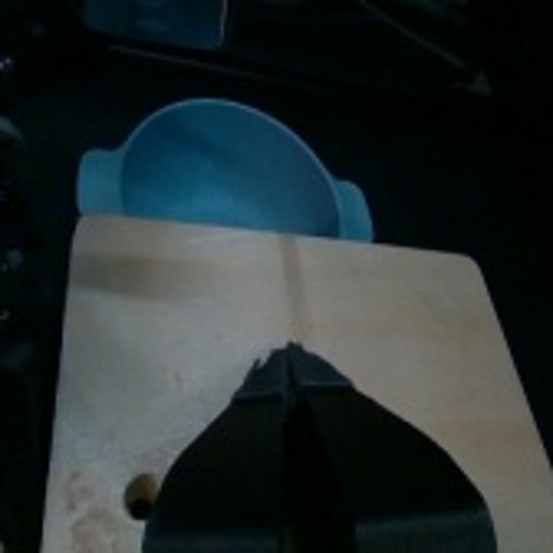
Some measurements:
[request] Report the point-to-point distance between the spot at pixel (357,446) and the spot at pixel (202,452). (in mm) Tell me briefly.
[reply] Estimated: 27mm.
[request] Compare the depth of the spot at pixel (258,452) and the spot at pixel (271,393); which is closer to the camera? Tell me briefly.
[reply] The nearer one is the spot at pixel (258,452).
[request] The spot at pixel (202,452) closer than 200mm to the lens? Answer yes or no.
[reply] yes
[request] what depth is the spot at pixel (357,446) at
(in mm) Tell me briefly.
[reply] The depth is 90mm.
[request] If I'm looking through this camera, how far away is the spot at pixel (189,511), in mm? Tell me briefly.
[reply] About 75mm from the camera.
[request] What's the 3D distance the spot at pixel (271,393) to the spot at pixel (446,469), in mm? Tell me briefly.
[reply] Somewhere around 40mm.
